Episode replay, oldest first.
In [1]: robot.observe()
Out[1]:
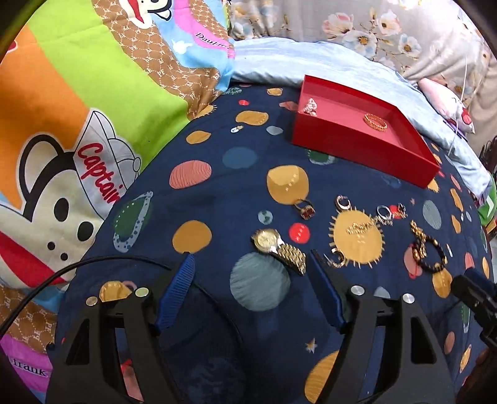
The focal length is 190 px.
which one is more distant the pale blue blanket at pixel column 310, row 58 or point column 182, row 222 the pale blue blanket at pixel column 310, row 58
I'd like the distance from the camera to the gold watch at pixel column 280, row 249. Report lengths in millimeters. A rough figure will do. 149 mm
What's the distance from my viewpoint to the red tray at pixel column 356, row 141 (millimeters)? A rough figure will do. 205 mm
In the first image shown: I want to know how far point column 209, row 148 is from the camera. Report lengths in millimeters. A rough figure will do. 235 mm
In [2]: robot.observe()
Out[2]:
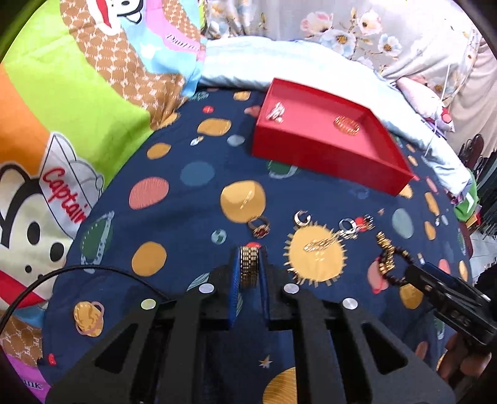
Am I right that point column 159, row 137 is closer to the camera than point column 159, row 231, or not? no
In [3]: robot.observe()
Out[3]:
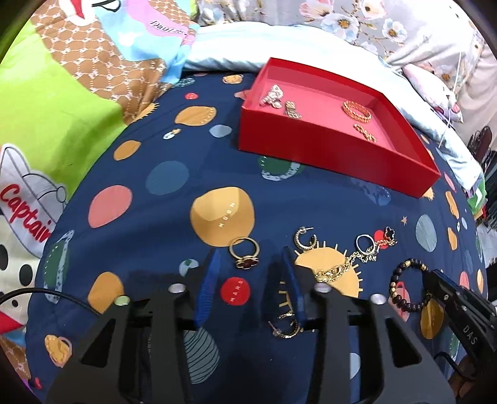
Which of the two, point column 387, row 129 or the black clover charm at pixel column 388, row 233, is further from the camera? point column 387, row 129
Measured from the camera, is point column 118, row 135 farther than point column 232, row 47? no
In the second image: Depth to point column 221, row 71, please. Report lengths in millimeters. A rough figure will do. 370 mm
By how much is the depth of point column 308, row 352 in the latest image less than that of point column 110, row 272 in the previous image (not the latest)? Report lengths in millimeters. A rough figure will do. 40 mm
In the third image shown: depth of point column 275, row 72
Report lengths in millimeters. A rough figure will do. 299 mm
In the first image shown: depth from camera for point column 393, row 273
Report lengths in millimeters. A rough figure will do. 139 mm
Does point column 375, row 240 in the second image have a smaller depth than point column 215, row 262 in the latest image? no
